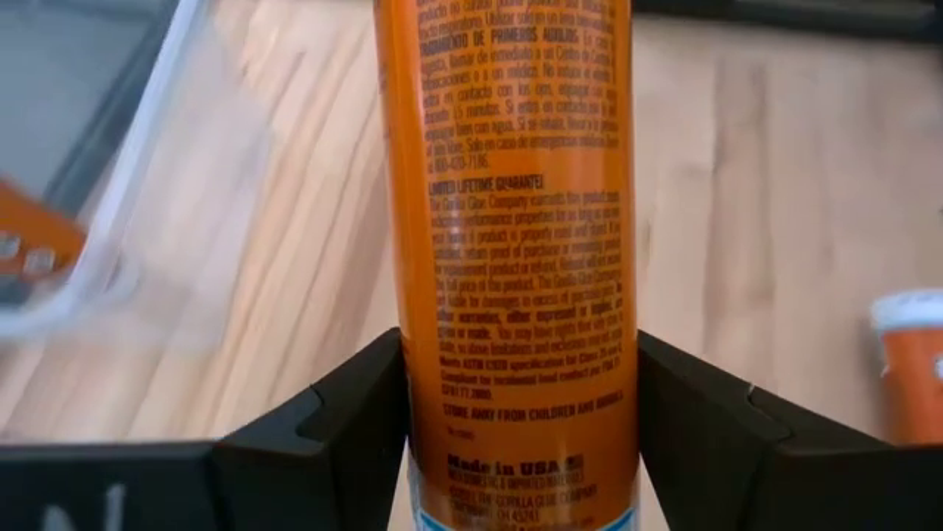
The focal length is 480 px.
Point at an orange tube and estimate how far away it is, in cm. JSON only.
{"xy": [506, 68], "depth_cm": 7.3}
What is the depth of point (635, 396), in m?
0.09
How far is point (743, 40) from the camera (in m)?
0.45
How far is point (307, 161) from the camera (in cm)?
42.0
